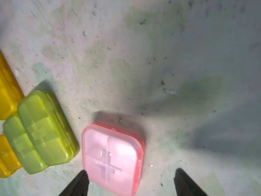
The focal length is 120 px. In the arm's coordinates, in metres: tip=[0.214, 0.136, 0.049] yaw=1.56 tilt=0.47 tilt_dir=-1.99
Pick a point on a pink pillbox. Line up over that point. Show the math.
Pink pillbox: at (112, 157)
Where the gripper would land: (138, 155)
Error right in the image: about -0.028 m
Error up in the image: about -0.010 m
Image right, in the arm's axes = (cos(yaw), sin(yaw)) = (cos(1.56), sin(1.56)) = (0.011, 1.000)
Image up, in the arm's axes = (-sin(yaw), cos(yaw)) = (-1.000, 0.011)
Move = error right * image right + error up * image up = -0.028 * (0.011, 1.000) + (-0.010) * (-1.000, 0.011) = (0.010, -0.028) m
Target = tip + move = (0.214, 0.136) + (0.010, -0.028) = (0.224, 0.108) m
Distance to move = sqrt(0.010^2 + (-0.028)^2) = 0.030 m
Lined up to begin with (within 0.02 m)? 0.030 >= 0.02, so no
